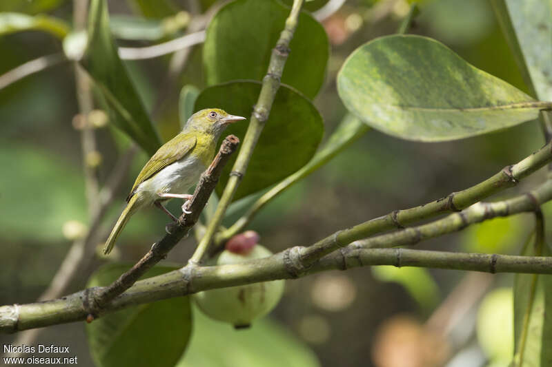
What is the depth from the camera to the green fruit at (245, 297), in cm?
458.2
